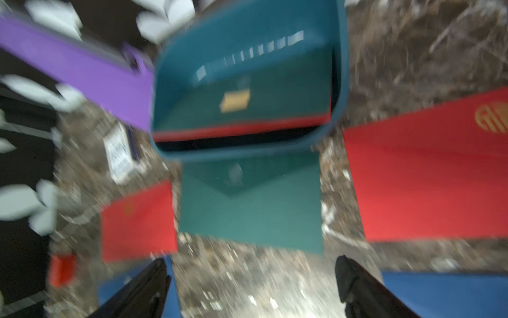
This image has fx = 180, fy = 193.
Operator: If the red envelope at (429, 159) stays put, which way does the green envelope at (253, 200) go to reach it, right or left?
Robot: right
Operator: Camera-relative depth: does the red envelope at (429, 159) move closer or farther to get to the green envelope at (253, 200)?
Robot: farther
